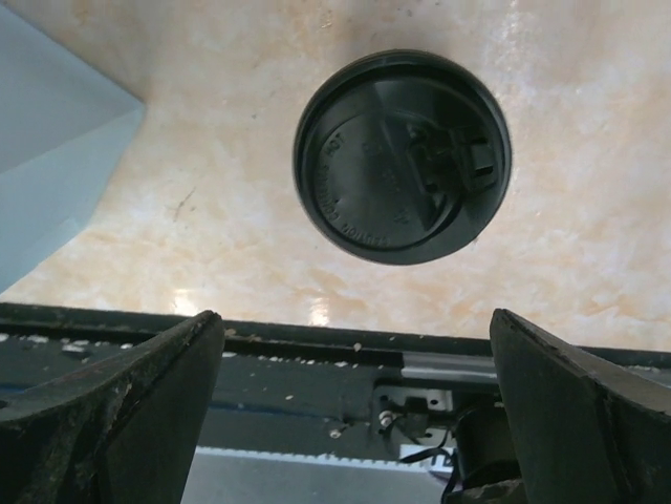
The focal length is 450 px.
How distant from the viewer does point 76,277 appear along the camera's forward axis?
0.355m

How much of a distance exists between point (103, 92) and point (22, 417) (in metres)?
0.241

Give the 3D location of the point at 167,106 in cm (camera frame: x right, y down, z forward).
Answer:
(-10.0, -8.7, 27.9)

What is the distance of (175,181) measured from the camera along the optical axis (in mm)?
303

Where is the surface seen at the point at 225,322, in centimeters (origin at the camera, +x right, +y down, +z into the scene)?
(-8.6, 5.6, 36.7)

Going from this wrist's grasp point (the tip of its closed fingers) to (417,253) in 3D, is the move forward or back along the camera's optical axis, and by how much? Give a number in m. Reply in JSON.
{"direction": "forward", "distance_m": 0.044}

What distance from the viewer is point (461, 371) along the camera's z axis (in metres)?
0.351

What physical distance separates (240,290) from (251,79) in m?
0.151

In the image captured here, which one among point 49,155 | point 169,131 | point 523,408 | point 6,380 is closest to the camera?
point 523,408

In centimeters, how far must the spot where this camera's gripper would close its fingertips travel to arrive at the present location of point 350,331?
20.9

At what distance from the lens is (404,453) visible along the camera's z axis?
0.401 metres

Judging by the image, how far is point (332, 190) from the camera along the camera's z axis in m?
0.185

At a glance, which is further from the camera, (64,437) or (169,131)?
(169,131)

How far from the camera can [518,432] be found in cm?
11.9

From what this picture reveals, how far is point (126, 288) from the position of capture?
354 mm

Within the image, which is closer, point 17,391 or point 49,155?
point 49,155

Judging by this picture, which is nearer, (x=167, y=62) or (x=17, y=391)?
(x=167, y=62)

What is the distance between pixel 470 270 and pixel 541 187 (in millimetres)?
73

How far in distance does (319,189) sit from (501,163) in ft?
0.237

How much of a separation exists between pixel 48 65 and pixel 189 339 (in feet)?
0.693

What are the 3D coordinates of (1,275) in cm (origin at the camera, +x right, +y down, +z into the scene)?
(-16.8, 1.2, 23.9)

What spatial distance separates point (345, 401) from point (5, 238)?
266 mm

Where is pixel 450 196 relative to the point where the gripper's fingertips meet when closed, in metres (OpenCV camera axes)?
(0.039, -0.043, 0.029)

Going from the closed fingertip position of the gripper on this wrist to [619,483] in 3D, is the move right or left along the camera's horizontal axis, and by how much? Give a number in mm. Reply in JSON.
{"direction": "right", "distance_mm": 40}

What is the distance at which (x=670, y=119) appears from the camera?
24.4cm

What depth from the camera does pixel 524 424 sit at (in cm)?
11.4

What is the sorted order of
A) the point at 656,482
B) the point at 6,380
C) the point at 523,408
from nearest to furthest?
1. the point at 656,482
2. the point at 523,408
3. the point at 6,380
